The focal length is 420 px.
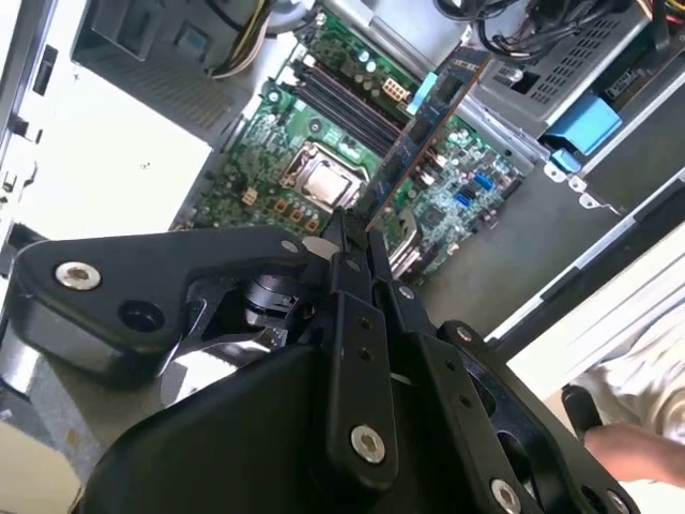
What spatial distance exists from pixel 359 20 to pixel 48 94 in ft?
0.772

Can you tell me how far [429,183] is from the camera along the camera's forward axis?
391 mm

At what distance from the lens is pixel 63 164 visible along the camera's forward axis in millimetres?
247

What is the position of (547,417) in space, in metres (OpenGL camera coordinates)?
(0.047, -0.037, -0.095)

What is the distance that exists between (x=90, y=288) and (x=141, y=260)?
1.2 cm

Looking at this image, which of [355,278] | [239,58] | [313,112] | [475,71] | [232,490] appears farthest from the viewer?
[313,112]

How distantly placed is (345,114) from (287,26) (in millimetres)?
84

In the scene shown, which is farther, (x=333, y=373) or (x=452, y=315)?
(x=452, y=315)

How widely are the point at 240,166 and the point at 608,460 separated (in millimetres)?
927

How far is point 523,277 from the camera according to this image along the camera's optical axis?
33.7 cm

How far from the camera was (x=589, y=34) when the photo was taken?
0.869 feet

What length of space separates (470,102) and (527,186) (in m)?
0.097

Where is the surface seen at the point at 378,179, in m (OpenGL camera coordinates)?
(0.014, 0.029, -0.162)

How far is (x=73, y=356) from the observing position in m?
0.063

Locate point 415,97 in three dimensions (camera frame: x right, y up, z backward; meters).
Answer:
(0.062, 0.132, -0.352)

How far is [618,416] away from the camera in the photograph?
99.3 centimetres

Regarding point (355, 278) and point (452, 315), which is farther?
point (452, 315)

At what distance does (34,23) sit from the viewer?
0.657ft

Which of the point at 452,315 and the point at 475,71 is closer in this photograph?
the point at 475,71

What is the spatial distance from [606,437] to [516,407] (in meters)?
0.980

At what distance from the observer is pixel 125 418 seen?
6.3cm

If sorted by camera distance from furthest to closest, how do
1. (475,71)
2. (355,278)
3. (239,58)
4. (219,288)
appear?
(239,58), (475,71), (355,278), (219,288)

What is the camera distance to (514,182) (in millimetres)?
410
